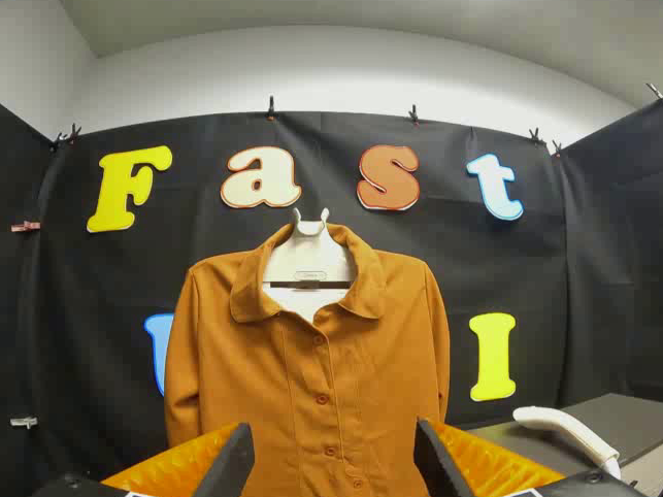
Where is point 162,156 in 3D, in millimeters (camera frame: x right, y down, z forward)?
(-541, -357, 963)

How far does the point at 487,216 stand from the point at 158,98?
1.343 m

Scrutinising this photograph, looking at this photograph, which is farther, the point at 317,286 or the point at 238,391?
the point at 317,286

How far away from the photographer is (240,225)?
916 mm

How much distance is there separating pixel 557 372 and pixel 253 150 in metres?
1.347

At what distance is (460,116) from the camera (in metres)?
1.248

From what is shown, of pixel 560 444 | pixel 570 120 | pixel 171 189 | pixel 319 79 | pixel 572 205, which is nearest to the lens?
pixel 560 444

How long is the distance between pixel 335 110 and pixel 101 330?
1139 mm

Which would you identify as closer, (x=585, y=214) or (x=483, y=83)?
(x=585, y=214)

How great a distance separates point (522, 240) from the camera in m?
1.034

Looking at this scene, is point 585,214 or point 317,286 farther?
point 585,214

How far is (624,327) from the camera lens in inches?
30.91

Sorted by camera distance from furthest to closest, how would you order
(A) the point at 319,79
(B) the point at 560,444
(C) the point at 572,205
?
1. (A) the point at 319,79
2. (C) the point at 572,205
3. (B) the point at 560,444

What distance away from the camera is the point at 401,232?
99.0 cm

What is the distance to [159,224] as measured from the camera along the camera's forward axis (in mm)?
897

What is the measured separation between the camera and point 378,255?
0.528m

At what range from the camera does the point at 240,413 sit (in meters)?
0.403

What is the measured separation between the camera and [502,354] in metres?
0.926

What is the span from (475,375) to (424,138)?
0.917 meters

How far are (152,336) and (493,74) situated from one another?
6.639 feet

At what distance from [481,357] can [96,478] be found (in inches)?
53.52

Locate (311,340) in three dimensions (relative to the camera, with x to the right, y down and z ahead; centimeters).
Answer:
(-2.7, 14.5, 44.7)

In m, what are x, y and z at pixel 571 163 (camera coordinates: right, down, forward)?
(0.987, -0.445, 1.109)
